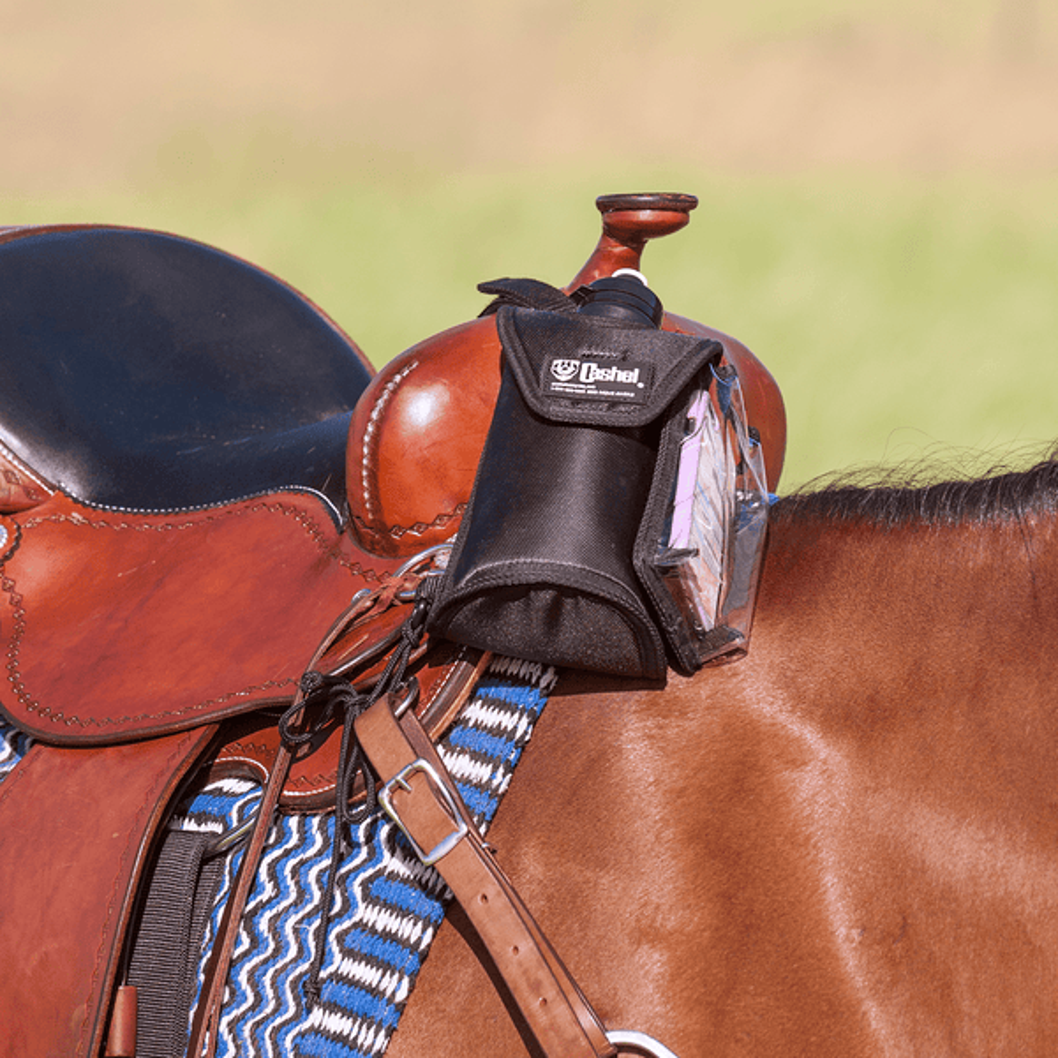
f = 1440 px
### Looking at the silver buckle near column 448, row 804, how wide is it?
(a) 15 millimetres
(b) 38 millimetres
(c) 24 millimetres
b

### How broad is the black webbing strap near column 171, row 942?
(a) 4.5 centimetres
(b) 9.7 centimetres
a

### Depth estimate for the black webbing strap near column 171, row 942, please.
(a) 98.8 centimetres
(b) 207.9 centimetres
a

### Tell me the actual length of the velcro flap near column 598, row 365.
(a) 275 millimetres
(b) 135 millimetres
b

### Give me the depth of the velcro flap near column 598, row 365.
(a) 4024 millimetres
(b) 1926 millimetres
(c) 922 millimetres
c

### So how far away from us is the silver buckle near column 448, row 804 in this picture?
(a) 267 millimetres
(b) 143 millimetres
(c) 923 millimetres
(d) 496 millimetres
c

